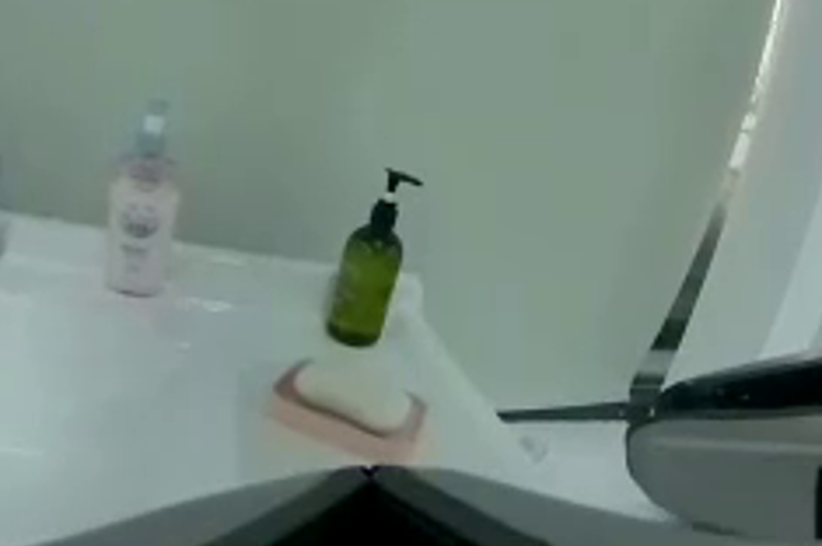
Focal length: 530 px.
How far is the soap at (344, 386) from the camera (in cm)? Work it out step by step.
Physical size ≈ 9.5 cm
Opposite edges: (301, 367), (410, 415)
Size in pixels = √((410 − 301)² + (415 − 367)²) = 119 px
Depth = focal length × physical size ÷ size in pixels = 530 × 9.5 ÷ 119 = 42.3 cm
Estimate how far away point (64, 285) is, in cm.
46.5
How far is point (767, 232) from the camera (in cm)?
94.2
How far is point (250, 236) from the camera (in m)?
0.762
